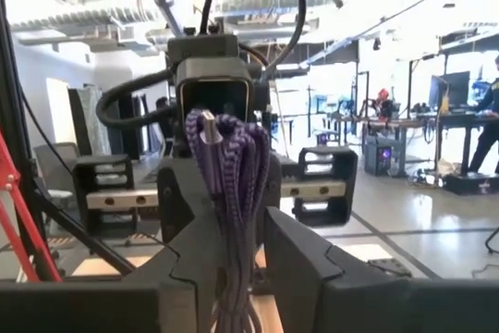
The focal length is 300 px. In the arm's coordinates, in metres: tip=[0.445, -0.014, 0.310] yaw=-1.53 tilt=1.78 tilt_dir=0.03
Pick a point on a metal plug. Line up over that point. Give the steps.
Metal plug: pixel (209, 125)
Where the gripper would land: (243, 220)
Offset right in the image ≈ -0.010 m
Offset up in the image ≈ -0.003 m
Image right, in the arm's axes = (cos(yaw), sin(yaw)) = (cos(-1.53), sin(-1.53)) = (0.041, -0.999)
Image up, in the arm's axes = (-sin(yaw), cos(yaw)) = (0.999, 0.041)
Move = offset right × image right + offset up × image up = -0.010 × (0.041, -0.999) + (-0.003) × (0.999, 0.041) = (-0.003, 0.010) m
Target = tip + move = (0.445, -0.014) + (-0.003, 0.010) = (0.442, -0.004) m
Length of the move = √((-0.003)² + 0.010²) = 0.010 m
Lined up already (within 0.02 m)? 0.010 < 0.02, so yes
